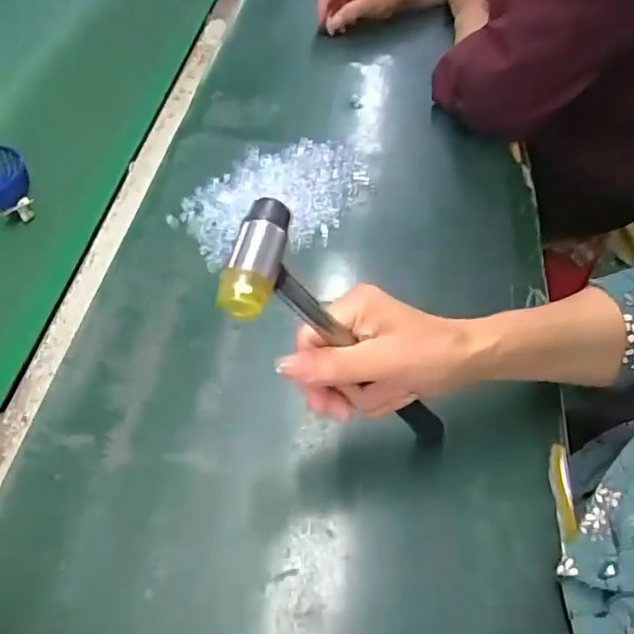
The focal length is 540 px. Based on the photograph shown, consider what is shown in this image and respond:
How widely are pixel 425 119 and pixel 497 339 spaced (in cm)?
44.6

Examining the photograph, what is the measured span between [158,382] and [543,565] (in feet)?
1.026

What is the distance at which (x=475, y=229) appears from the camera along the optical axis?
69.6cm

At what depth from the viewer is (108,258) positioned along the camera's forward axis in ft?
1.762

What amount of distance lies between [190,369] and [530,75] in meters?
0.447

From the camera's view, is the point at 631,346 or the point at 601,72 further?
the point at 601,72

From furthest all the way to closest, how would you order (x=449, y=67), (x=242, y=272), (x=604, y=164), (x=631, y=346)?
(x=604, y=164)
(x=449, y=67)
(x=631, y=346)
(x=242, y=272)

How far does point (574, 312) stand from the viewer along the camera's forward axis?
370 millimetres

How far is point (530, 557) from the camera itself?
14.43 inches

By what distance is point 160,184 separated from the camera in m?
0.592

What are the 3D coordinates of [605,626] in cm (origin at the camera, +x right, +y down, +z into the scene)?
(16.3, 17.4, 30.5)

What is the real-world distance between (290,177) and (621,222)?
20.45 inches

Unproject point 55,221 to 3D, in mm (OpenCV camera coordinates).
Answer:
(-319, -117, 661)

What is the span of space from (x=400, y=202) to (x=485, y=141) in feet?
0.382

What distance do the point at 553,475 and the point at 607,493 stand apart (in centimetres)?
4.7

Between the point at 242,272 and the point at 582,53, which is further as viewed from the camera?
the point at 582,53

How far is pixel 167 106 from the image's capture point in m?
0.673

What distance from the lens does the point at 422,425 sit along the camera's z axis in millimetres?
410

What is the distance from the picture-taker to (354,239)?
0.683 metres

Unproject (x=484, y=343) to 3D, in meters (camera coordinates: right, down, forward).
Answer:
(0.102, 0.016, 0.331)

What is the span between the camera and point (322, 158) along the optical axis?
1.977 feet

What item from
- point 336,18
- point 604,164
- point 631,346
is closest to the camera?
point 631,346

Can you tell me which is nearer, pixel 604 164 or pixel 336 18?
pixel 604 164
